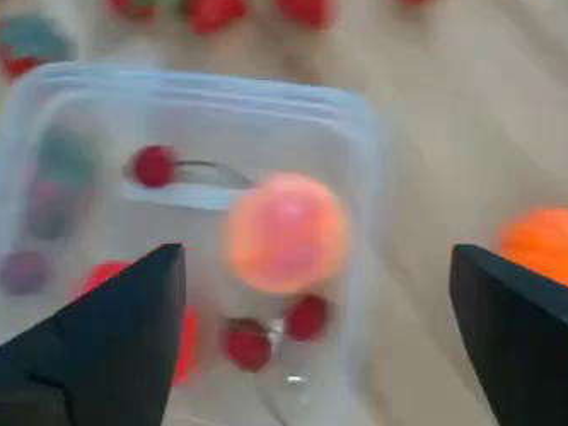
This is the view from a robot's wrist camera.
**Would the red fruit seen at <246, 345> have to shift right in the image to move horizontally toward the orange round fruit seen at <562, 242>?**
Yes.

**In which direction, leftward or rightward from the camera, would a sideways sweep of the orange round fruit seen at <562, 242> bring it into contact with the red fruit seen at <246, 345>?**
Leftward.

